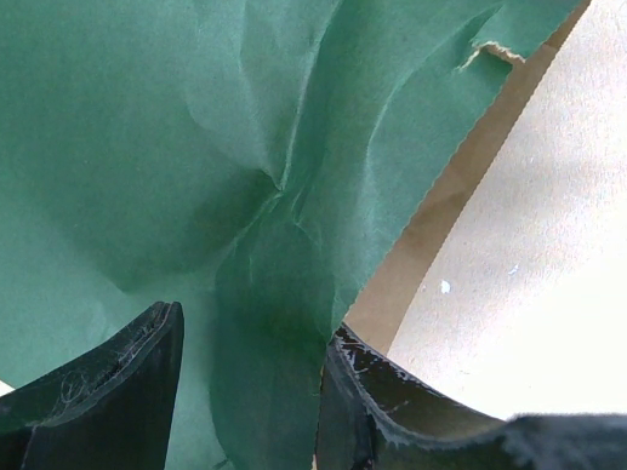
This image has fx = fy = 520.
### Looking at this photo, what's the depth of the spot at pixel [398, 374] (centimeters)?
around 9.4cm

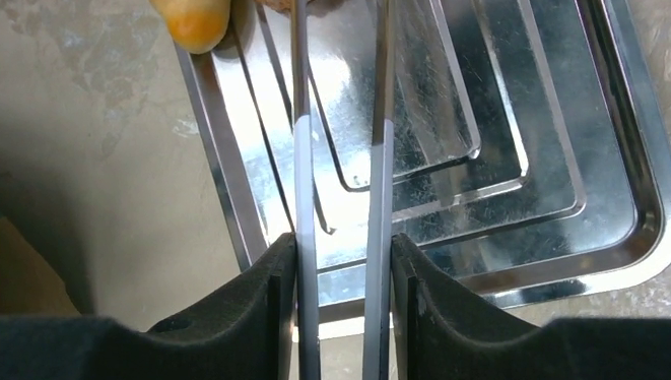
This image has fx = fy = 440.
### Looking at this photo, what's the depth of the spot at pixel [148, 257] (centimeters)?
around 34.6cm

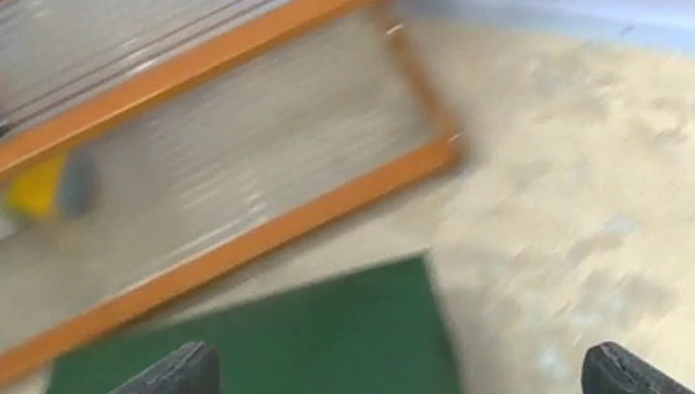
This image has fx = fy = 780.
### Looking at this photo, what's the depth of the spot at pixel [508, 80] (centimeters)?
around 56.9cm

